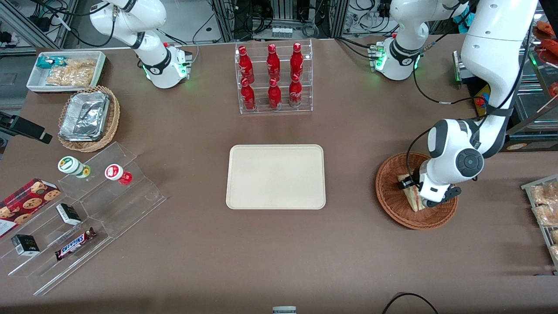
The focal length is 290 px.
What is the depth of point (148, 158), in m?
1.180
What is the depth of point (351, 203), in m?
1.068
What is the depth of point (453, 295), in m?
0.935
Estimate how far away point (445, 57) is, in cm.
129.5
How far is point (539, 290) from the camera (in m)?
0.937
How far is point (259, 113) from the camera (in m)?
1.236
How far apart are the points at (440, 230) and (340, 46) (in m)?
0.897
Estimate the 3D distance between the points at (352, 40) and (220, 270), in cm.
113.8
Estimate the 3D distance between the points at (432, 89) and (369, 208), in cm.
61.0
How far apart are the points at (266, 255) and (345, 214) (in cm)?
32.3
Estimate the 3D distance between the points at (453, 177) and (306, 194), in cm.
50.4
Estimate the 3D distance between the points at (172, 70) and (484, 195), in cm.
134.3
